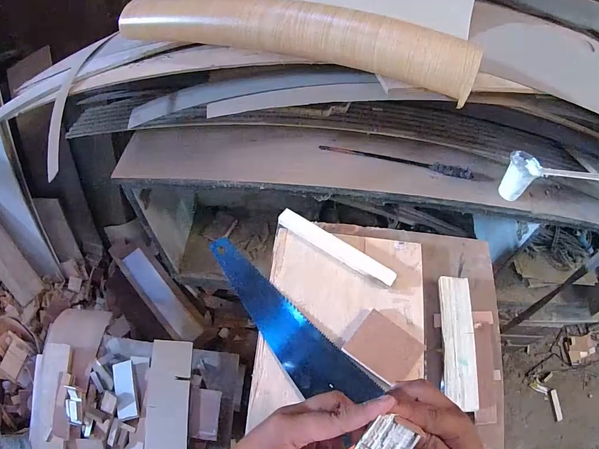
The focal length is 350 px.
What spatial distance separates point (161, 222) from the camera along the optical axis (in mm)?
913

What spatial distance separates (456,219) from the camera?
3.666 ft

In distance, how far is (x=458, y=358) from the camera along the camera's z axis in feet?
1.524

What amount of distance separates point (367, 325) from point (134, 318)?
3.997ft

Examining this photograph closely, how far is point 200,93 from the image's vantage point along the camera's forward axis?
1.804ft

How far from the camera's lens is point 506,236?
2.745 feet

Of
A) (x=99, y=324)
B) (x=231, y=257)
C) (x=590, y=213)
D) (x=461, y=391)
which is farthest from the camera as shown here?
(x=99, y=324)

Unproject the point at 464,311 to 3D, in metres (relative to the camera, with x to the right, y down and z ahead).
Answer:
(0.265, 0.138, 0.510)

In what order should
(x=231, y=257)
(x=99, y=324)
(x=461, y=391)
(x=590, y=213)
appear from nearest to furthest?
(x=461, y=391)
(x=231, y=257)
(x=590, y=213)
(x=99, y=324)

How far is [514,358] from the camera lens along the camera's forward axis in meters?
1.338

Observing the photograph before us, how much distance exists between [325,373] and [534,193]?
0.600m

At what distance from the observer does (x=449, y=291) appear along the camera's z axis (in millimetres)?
532

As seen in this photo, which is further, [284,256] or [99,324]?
[99,324]

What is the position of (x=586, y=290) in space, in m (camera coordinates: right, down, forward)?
(1.018, 0.213, 0.931)

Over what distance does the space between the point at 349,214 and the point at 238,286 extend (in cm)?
55.6

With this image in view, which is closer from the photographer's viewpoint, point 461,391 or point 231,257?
point 461,391

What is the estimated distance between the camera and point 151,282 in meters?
1.402

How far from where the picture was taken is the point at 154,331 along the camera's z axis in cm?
136.4

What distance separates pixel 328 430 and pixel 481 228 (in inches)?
38.32

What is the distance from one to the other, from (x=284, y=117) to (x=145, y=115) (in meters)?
0.273

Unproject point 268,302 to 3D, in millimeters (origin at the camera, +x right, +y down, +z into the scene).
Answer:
(-48, 117, 526)

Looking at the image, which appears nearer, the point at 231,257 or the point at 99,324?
the point at 231,257

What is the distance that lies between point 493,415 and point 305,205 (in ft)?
2.523
